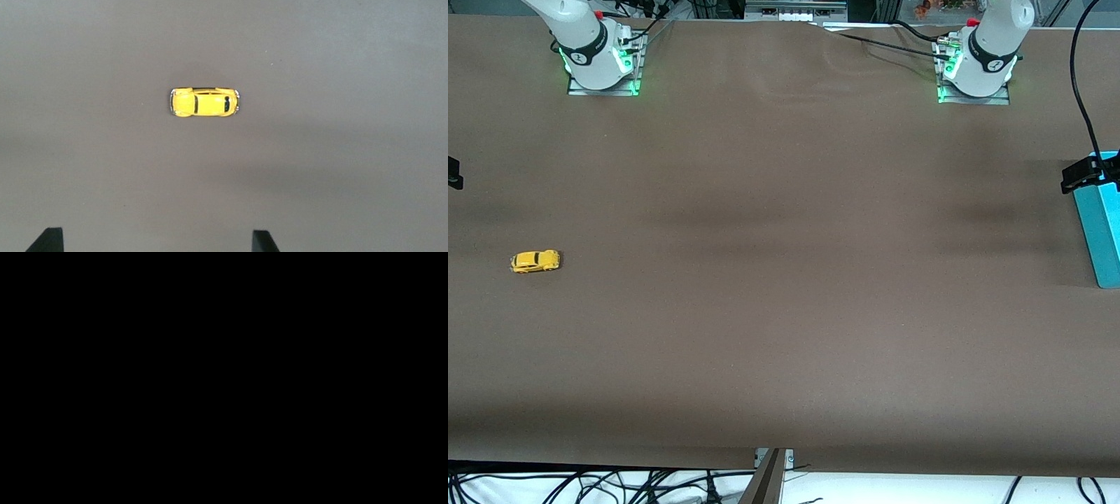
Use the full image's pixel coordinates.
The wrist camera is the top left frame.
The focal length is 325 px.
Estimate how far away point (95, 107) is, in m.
0.549
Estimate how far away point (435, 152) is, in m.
0.575
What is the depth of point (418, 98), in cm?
55.1
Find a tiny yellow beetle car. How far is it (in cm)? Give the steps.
Location: (203, 101)
Endpoints: (170, 102), (238, 102)
Apparent size = 238 - 170 = 68 px
True size ≈ 11.0 cm
Distance from the camera = focal length × true size / apparent size = 325 × 11.0 / 68 = 52.6 cm
